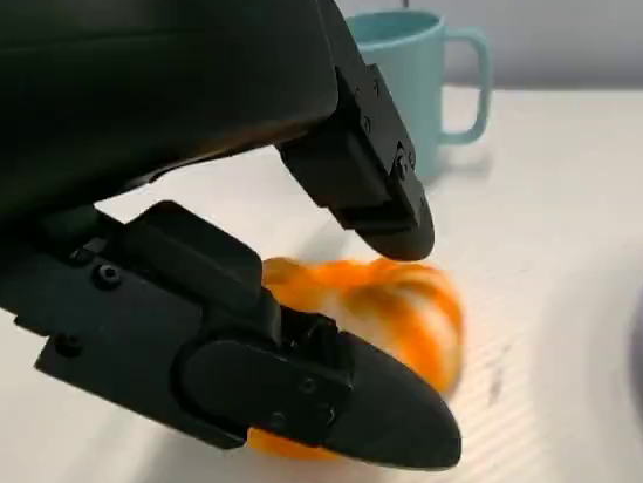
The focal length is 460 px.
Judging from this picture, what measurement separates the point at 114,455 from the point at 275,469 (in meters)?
0.067

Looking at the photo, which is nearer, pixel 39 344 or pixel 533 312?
pixel 533 312

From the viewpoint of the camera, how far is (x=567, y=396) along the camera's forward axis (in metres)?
0.172

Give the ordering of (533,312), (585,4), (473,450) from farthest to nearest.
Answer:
(585,4)
(533,312)
(473,450)

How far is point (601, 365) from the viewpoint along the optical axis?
0.591ft

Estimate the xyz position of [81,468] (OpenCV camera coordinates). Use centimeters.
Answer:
(-9.4, 8.9, 18.4)

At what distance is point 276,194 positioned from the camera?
331mm

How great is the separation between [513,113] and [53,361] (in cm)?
38.0

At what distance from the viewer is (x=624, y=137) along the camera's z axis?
1.029ft

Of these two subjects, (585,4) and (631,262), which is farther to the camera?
(585,4)

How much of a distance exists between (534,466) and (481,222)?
5.67 inches

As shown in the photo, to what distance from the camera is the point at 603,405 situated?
167mm

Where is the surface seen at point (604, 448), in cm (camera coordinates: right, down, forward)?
(9.8, 7.2, 15.5)

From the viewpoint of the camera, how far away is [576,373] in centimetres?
17.9

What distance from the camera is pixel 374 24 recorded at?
0.292 metres

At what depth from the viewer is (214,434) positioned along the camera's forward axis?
86mm

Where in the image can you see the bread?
[377,315]

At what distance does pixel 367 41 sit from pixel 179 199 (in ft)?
0.569
